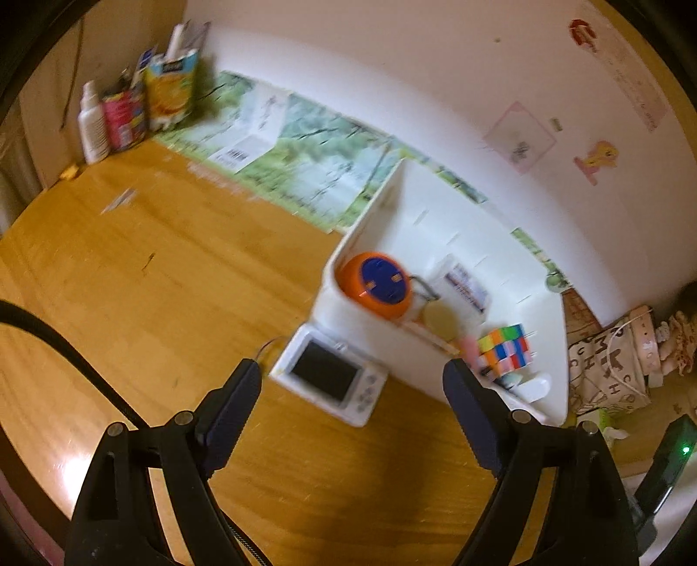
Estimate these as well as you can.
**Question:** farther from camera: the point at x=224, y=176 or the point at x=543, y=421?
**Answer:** point at x=224, y=176

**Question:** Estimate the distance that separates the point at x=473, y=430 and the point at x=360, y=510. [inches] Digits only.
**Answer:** 7.2

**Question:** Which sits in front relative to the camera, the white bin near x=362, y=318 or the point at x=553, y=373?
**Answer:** white bin near x=362, y=318

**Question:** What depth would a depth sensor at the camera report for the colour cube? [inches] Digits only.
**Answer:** 10.3

